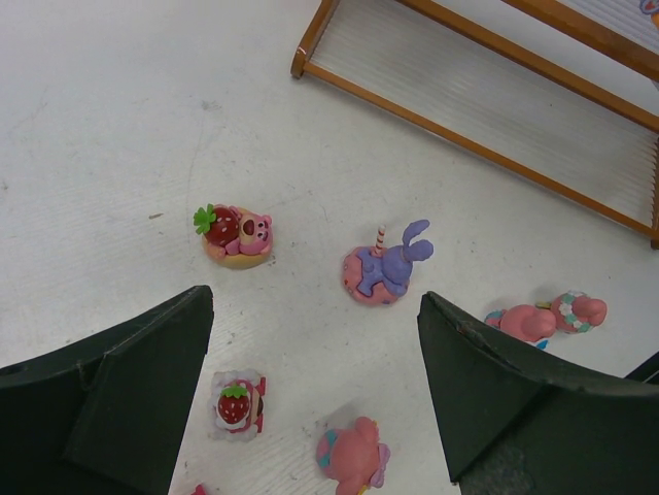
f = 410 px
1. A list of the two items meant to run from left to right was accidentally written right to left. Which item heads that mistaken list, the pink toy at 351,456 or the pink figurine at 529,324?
the pink figurine
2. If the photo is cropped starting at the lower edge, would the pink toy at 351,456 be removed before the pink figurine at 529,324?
yes
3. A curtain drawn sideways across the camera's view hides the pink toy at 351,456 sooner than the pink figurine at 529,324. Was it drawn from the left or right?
left
